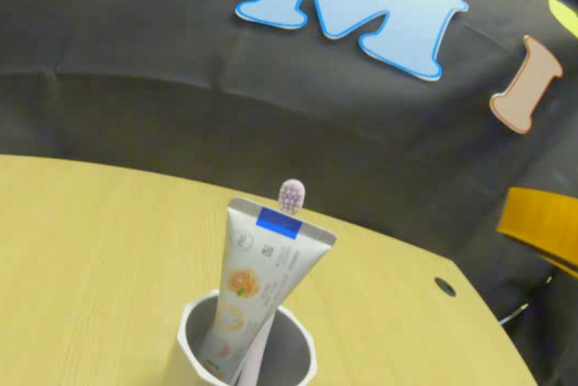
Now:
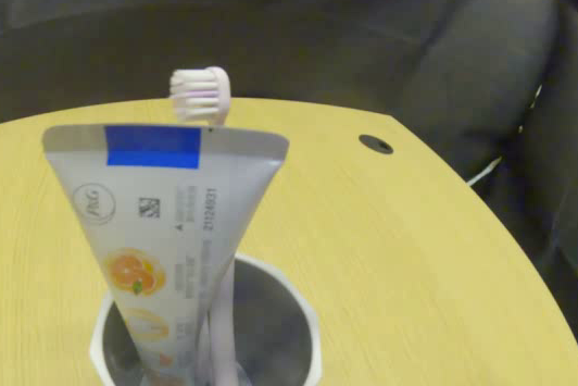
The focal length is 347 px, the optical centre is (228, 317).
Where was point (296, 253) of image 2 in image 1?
[411, 353]
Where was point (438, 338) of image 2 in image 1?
out of view
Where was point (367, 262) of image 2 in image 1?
[445, 366]
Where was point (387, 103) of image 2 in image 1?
[453, 249]
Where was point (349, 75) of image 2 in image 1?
[435, 225]
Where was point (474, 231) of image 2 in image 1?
[500, 355]
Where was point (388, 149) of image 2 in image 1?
[452, 292]
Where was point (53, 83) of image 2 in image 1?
[234, 165]
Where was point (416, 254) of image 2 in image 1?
[469, 366]
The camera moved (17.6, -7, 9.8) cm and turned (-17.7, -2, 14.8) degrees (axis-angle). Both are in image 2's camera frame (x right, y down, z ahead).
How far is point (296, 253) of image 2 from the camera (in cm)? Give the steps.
Same point in image 1: (411, 353)
Lens distortion: too large to triangulate
Depth by eye: about 26.7 cm
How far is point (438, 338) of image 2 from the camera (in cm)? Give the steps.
Same point in image 1: out of view, so can't triangulate
Depth by eye: about 24.6 cm
